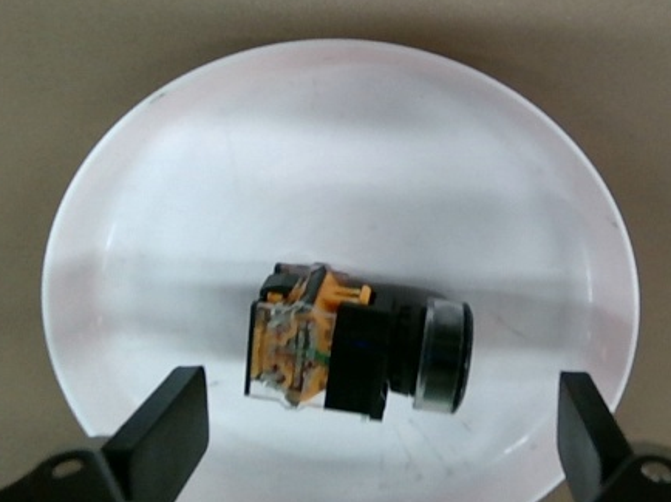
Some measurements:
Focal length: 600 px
If I want the fingers aimed exactly at the orange switch, how do I shift them without going forward? Use a full sentence.
=> The horizontal and vertical correction to target the orange switch is 1.1 centimeters to the left and 0.7 centimeters up.
Tell me the up/down offset of the pale pink plate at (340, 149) relative to the end effector's line of sight in the wrist image. Use a full sentence.
=> Relative to where the jaws point in the wrist view, the pale pink plate is 6.2 centimeters up.
How far forward is the orange switch, measured from the fingertips along where the gripper points? Use a full sentence.
=> The along-axis distance from the fingertips to the orange switch works out to 1.4 centimeters.
Still short of the pale pink plate after the jaws advance 5.5 centimeters straight ahead?
=> no
